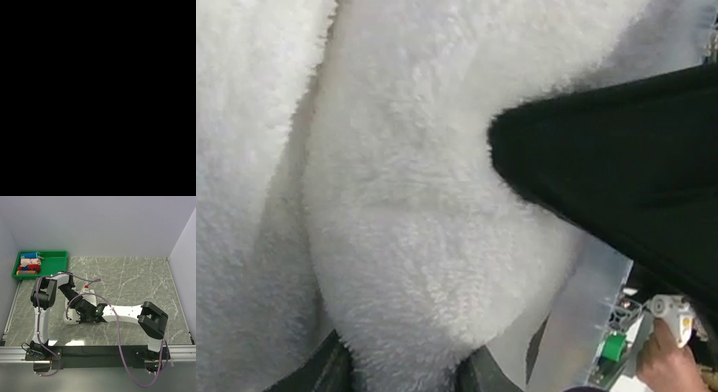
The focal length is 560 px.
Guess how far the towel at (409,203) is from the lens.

12.2 cm

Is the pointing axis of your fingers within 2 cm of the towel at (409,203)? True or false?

False

